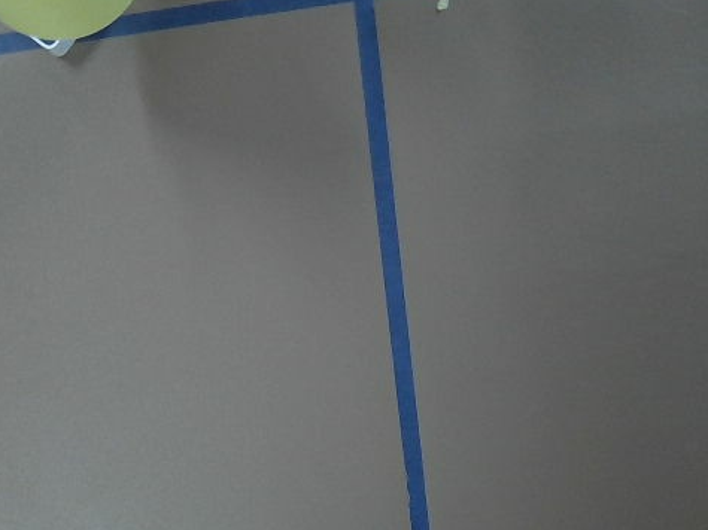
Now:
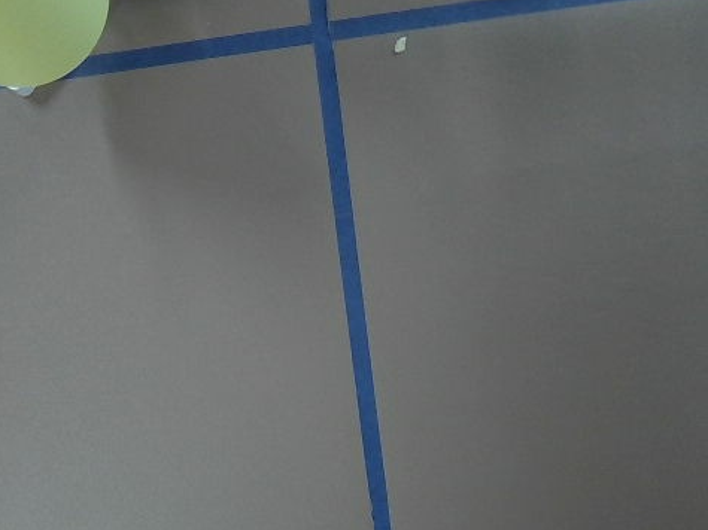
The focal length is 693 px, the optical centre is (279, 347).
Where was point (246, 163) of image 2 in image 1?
[283, 125]
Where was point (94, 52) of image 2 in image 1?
[129, 11]
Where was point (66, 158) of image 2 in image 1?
[100, 120]
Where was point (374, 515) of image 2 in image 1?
[409, 487]
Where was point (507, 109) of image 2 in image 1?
[553, 69]
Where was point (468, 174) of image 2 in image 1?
[512, 137]
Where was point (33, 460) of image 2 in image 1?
[65, 427]
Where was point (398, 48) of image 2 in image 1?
[441, 5]
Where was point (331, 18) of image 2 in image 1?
out of view
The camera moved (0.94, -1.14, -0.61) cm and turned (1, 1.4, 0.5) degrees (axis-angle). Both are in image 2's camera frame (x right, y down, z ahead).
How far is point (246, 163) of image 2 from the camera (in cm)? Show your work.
Match in image 1: (283, 125)
Lens distortion: small
With the camera's turn undone = (283, 125) rotated by (-1, -1.4, -0.5) degrees = (264, 138)
Disparity in y = 138 - 163 = -25 px
Pixels from centre = 138 - 347 = -209 px
Depth = (focal length × move down - pixels from centre × move ahead) / disparity = (693 × (-1.14) - (-209) × (-0.61)) / (-25) = (-790.02 - 127.49) / (-25) = -917.51 / (-25) = 36.7 cm
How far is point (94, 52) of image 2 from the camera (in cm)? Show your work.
Match in image 1: (129, 11)
Lens distortion: small
With the camera's turn undone = (129, 11) rotated by (-1, -1.4, -0.5) degrees = (110, 25)
Disparity in y = 25 - 52 = -27 px
Pixels from centre = 25 - 347 = -322 px
Depth = (focal length × move down - pixels from centre × move ahead) / disparity = (693 × (-1.14) - (-322) × (-0.61)) / (-27) = (-790.02 - 196.42) / (-27) = -986.44 / (-27) = 36.5 cm
